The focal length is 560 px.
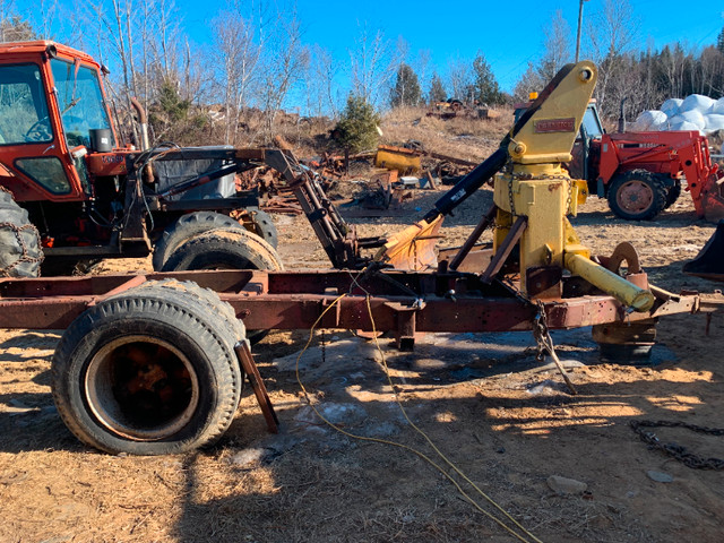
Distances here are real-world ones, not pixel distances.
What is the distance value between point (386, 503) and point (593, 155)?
38.5ft

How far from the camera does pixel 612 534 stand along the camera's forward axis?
8.25 feet

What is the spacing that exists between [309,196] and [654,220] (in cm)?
920

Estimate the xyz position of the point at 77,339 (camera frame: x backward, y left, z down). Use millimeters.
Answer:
(-3193, 1637, 394)

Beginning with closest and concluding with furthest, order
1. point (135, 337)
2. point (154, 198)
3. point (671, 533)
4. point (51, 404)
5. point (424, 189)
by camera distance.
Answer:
point (671, 533) < point (135, 337) < point (51, 404) < point (154, 198) < point (424, 189)

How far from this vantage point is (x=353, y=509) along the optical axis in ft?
9.00

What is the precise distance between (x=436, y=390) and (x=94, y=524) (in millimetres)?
2388

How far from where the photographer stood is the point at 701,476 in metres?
2.97

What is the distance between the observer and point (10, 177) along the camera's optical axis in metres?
6.27

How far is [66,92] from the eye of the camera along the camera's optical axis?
6.37 m

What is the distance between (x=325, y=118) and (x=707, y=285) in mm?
24276

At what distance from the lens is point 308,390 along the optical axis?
4.19 meters

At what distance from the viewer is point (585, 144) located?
12164 mm

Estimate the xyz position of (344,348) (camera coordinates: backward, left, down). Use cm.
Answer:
(-507, 16, 71)

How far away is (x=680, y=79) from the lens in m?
41.7

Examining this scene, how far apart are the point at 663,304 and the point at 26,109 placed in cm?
657

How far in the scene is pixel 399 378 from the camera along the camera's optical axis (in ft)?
14.5

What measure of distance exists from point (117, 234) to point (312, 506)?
4.89 meters

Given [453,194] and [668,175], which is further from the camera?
[668,175]

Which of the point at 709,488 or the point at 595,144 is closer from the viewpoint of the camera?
the point at 709,488

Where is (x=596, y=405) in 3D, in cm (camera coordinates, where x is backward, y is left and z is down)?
(-385, -163, 93)

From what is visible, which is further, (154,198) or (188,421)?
(154,198)

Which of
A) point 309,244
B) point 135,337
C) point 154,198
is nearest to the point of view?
point 135,337
